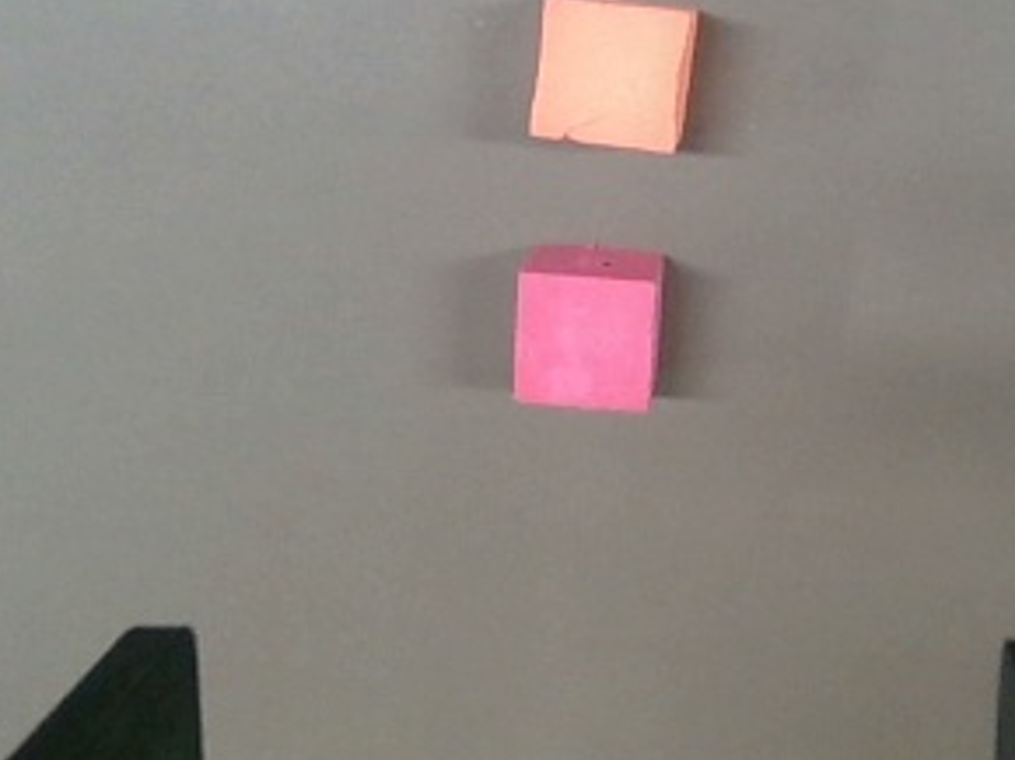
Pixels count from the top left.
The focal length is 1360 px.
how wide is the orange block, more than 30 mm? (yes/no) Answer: Yes.
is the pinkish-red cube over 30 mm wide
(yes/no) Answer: Yes.
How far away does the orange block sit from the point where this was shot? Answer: 569 mm.
